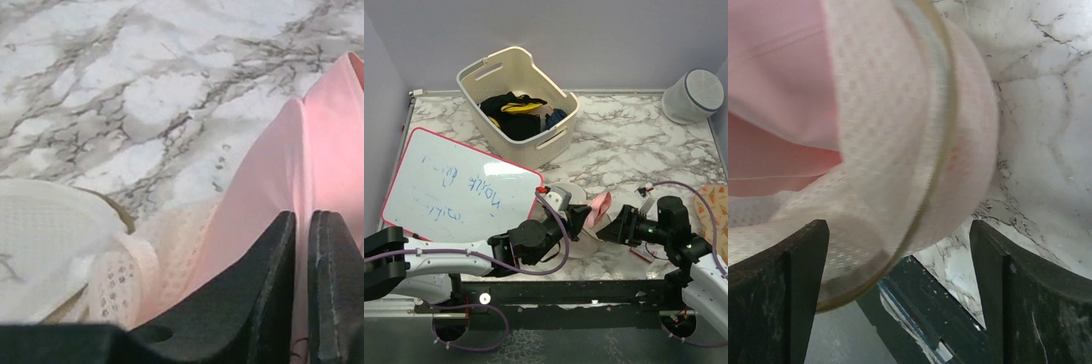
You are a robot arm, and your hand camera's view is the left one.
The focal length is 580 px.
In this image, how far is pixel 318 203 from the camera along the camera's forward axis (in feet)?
0.491

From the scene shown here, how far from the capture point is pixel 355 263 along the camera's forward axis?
3.95 inches

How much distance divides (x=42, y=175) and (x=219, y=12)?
0.712 ft

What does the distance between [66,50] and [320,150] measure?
1.085 feet

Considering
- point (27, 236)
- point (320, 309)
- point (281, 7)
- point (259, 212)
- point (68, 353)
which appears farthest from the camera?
point (281, 7)

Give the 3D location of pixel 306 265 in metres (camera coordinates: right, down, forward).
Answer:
(0.022, 0.015, 0.103)

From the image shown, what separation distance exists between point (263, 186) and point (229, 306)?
8.4 cm

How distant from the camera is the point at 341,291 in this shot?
3.46 inches

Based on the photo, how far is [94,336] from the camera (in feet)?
0.121

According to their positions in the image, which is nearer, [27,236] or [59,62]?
[27,236]

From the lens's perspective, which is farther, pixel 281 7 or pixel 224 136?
pixel 281 7

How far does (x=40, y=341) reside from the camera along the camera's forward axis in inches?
1.49

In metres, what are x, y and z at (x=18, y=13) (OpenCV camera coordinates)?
(-0.117, -0.125, 0.468)

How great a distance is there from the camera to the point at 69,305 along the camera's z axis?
1.183 ft

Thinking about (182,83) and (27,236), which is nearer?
(27,236)

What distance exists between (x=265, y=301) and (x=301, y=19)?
18.70 inches

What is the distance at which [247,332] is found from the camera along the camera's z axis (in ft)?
0.253

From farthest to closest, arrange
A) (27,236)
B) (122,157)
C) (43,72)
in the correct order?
(43,72)
(122,157)
(27,236)

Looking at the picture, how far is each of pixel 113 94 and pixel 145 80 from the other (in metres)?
0.028

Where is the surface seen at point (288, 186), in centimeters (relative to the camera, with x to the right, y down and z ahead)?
(2.8, 0.1, 15.5)

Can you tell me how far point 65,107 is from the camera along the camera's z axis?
16.67 inches

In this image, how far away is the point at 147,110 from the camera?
433 mm
